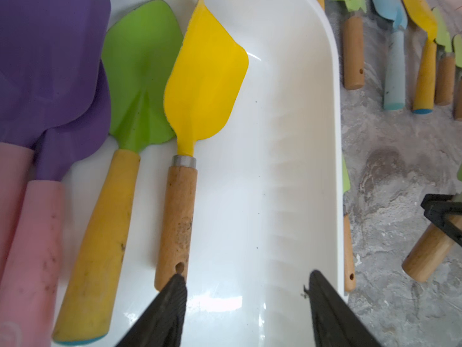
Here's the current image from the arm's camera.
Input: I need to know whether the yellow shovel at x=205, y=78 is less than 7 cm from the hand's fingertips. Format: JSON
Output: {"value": false}
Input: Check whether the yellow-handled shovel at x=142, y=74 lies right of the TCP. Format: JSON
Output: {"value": false}
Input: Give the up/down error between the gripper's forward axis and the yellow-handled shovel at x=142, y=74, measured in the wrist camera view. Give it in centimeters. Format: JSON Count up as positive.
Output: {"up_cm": 6.9}
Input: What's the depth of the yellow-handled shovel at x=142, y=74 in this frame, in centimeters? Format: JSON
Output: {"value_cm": 16.0}
